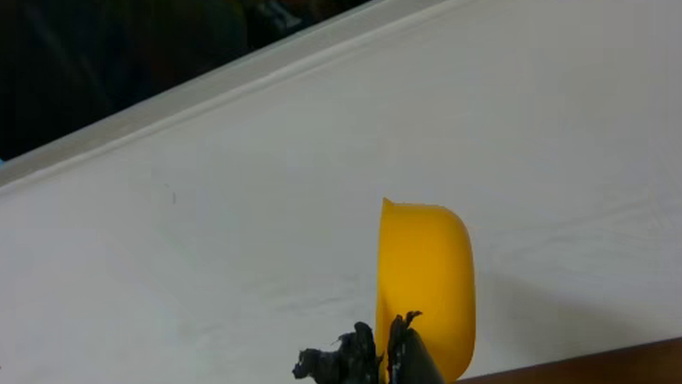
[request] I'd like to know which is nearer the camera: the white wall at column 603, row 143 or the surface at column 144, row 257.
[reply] The white wall at column 603, row 143
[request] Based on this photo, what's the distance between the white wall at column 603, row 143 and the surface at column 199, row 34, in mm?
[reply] Approx. 1310 mm
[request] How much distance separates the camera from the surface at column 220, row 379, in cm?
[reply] Approx. 52.8 cm
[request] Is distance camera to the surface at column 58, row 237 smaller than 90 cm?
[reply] Yes
